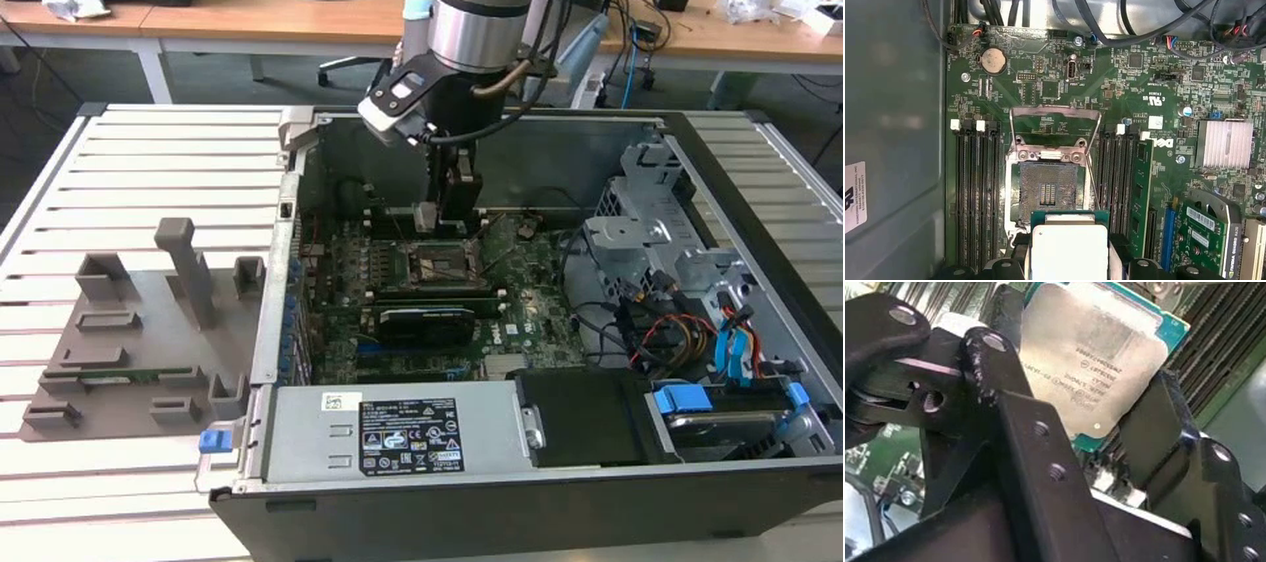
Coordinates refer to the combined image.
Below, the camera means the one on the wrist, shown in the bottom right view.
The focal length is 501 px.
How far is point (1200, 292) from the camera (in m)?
0.230
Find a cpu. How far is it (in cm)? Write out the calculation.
Location: (1101, 360)
Edge pixels: (1025, 301), (1142, 393)
Span in the image = √((1142 − 1025)² + (393 − 301)²) = 149 px
True span ≈ 4.4 cm
Distance from the camera = focal length × true span ÷ span in the image = 501 × 4.4 ÷ 149 = 14.8 cm
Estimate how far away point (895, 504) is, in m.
0.299
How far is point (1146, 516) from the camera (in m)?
0.092
